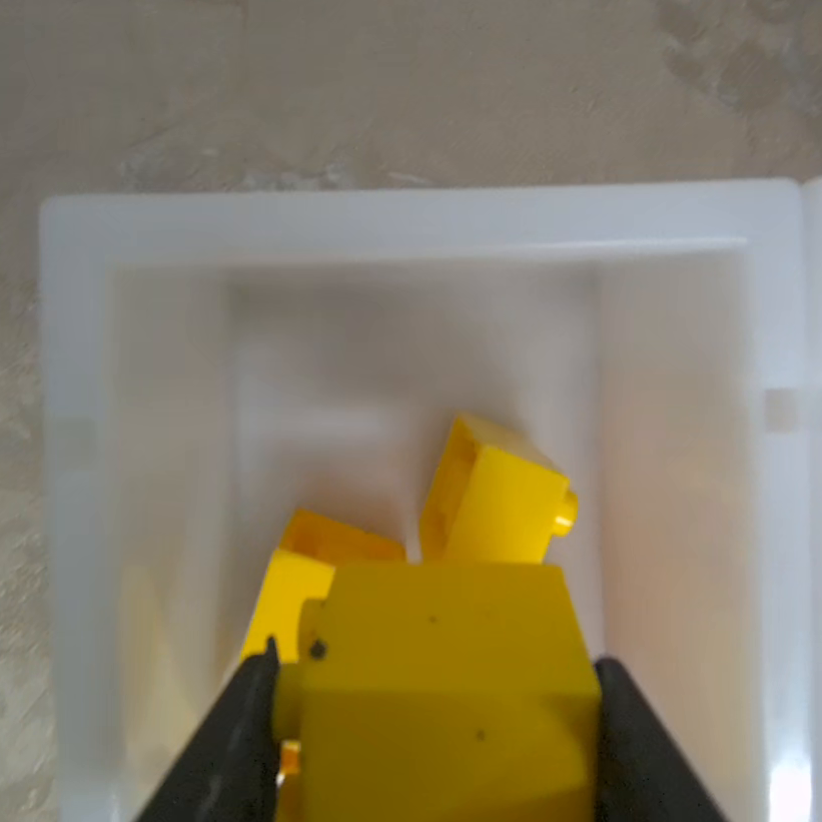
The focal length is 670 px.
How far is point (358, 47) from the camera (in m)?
0.178
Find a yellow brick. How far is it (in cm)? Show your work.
Position in the image: (450, 687)
Endpoints: (299, 736), (596, 744)
Size in pixels = sqrt((596 - 299)**2 + (744 - 736)**2) = 297 px
Actual size ~ 3.6 cm
Distance = focal length * actual size / size in pixels = 670 * 3.6 / 297 = 8.1 cm
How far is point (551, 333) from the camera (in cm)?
18.0
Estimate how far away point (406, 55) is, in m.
0.179
